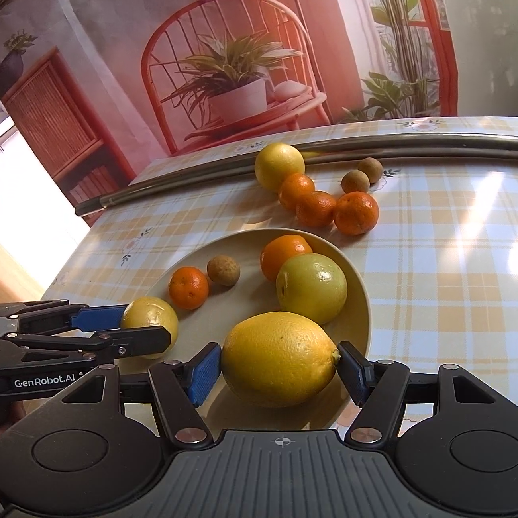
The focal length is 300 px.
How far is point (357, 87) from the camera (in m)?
0.675
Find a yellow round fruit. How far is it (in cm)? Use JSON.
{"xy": [278, 358], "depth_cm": 12.1}
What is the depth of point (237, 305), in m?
0.239
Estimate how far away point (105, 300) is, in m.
0.319
